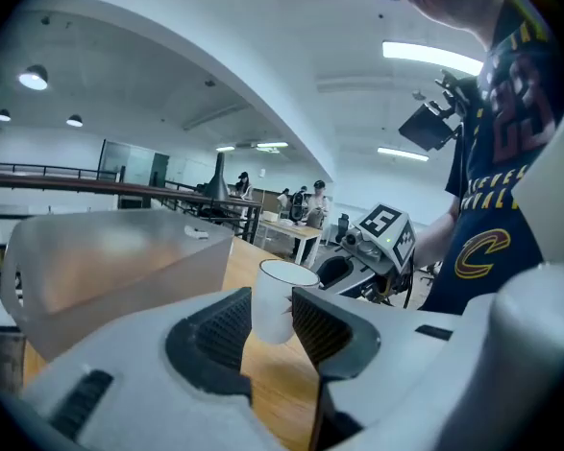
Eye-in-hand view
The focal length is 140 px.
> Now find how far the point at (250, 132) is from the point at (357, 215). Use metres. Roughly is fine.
approx 4.88 metres
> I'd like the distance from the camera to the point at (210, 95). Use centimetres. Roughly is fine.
Depth: 277 centimetres.
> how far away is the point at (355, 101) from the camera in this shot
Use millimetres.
About 2218 millimetres from the camera.
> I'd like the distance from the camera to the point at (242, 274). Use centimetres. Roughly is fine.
Close to 57 centimetres.
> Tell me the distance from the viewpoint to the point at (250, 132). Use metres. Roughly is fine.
Somewhere near 4.82 metres.
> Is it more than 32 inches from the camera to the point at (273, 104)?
Yes.
